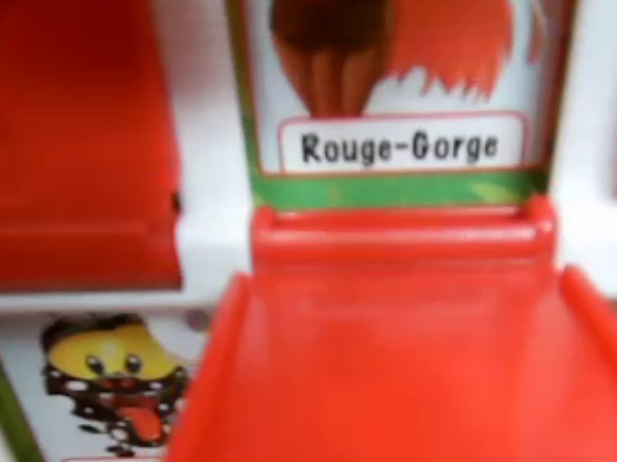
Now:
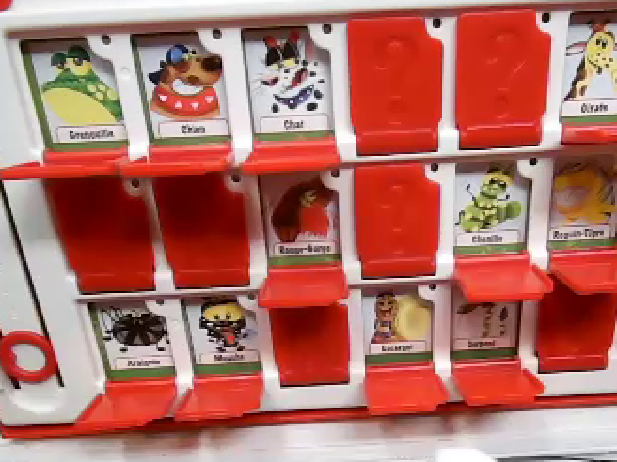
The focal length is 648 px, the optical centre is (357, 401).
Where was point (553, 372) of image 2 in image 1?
out of view
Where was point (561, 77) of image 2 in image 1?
out of view
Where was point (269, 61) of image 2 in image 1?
out of view
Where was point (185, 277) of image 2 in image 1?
out of view
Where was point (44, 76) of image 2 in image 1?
out of view
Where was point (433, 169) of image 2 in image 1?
out of view
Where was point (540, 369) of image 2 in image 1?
out of view
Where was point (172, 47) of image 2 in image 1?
out of view
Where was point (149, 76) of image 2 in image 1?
out of view
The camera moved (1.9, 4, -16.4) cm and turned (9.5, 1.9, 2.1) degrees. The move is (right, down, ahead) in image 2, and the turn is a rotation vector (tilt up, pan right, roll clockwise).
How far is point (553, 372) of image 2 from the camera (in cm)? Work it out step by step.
Match in image 1: out of view, so can't triangulate
Depth ≈ 24.5 cm
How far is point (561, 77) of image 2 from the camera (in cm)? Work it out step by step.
Match in image 1: out of view, so can't triangulate
Depth ≈ 20.0 cm
